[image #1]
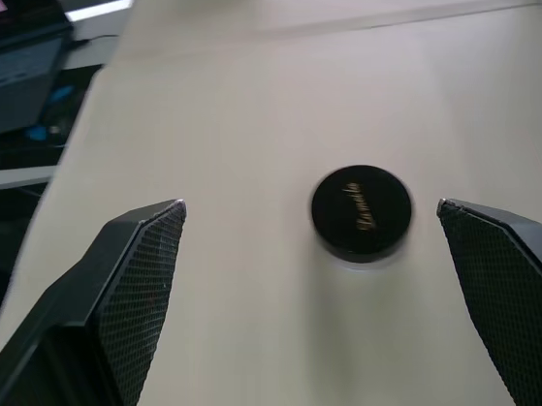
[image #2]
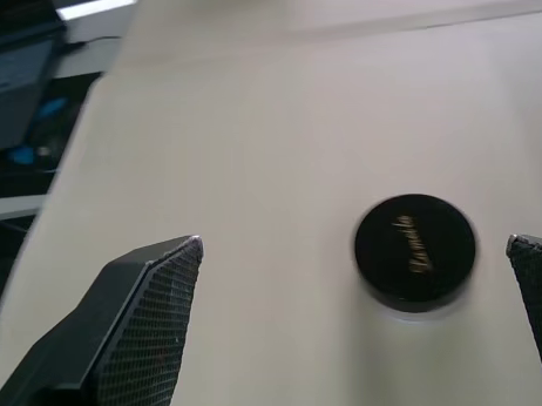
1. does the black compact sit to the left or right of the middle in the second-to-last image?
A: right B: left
A
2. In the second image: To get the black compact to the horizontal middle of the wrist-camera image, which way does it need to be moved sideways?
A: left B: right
A
